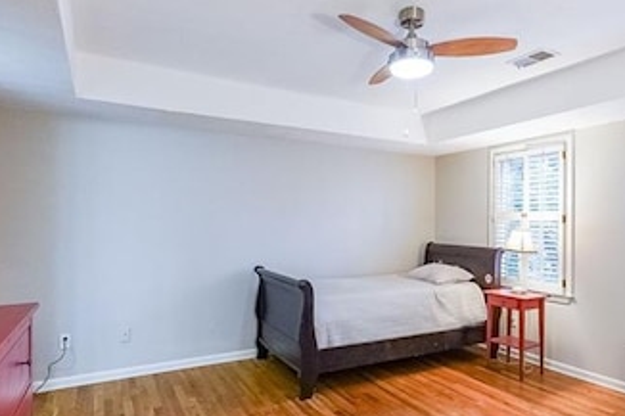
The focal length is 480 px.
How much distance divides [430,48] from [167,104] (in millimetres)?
1982

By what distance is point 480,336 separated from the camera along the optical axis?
13.9ft

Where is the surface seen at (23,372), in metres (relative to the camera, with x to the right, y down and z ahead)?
(-1.04, 0.62, 1.80)

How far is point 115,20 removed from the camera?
2.90 metres

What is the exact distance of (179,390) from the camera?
3.70m

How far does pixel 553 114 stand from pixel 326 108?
6.00 ft

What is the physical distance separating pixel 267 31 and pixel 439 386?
2.82 metres

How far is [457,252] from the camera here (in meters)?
4.91

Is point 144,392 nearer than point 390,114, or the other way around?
point 144,392

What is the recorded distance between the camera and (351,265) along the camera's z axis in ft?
16.7

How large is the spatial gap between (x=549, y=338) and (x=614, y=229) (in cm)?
113

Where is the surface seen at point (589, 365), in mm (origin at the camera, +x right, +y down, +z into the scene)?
(2322, 1314, 3615)

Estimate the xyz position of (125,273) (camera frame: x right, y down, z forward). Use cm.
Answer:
(-154, 58, 417)

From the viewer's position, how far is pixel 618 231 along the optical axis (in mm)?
3522

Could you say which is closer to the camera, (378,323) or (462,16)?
(462,16)

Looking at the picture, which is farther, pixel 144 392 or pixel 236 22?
pixel 144 392

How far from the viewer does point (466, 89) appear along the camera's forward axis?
384 centimetres

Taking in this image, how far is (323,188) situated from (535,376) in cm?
269

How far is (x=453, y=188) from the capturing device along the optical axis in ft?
17.3

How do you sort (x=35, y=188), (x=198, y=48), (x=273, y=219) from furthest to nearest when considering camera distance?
(x=273, y=219), (x=35, y=188), (x=198, y=48)

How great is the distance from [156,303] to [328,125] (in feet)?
7.06

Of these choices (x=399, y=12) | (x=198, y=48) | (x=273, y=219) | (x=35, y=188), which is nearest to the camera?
(x=399, y=12)

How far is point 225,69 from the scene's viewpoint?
3.64 meters
